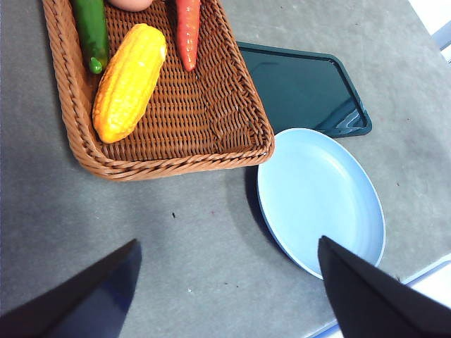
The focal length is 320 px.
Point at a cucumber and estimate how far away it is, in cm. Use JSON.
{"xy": [92, 32], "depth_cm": 31.9}
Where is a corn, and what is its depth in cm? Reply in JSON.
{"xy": [128, 82], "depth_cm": 29.0}
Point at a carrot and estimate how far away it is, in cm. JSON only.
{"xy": [188, 29], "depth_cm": 37.6}
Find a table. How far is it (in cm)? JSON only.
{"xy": [141, 233], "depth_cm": 29.5}
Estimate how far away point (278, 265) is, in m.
0.351
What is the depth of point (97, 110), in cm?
28.3
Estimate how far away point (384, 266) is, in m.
0.432
